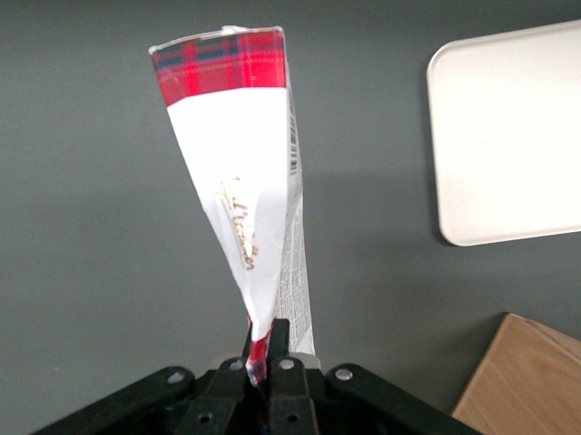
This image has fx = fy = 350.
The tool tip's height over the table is 33.7 centimetres.
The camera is 48.9 centimetres above the table.
